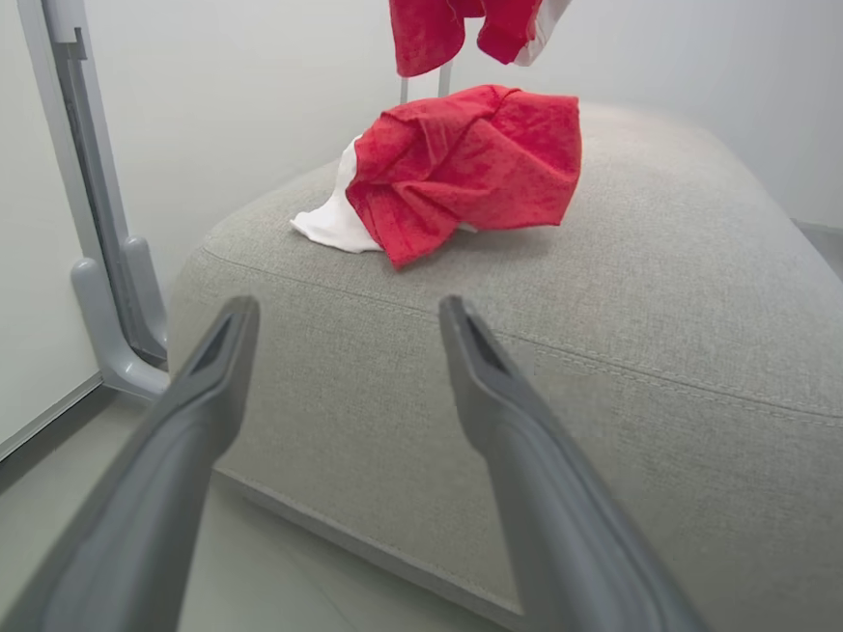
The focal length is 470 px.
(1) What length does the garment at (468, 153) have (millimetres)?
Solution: 173 millimetres
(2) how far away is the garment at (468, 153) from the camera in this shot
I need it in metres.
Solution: 0.332 metres
